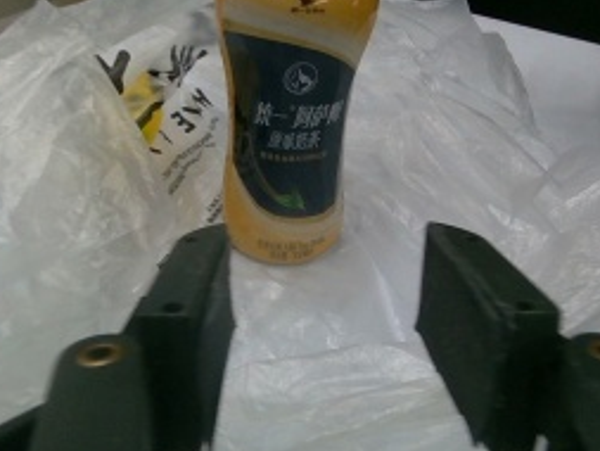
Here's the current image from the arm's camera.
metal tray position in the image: Not in frame.
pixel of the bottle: (285, 100)
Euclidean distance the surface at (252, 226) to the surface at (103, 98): 96 millimetres.
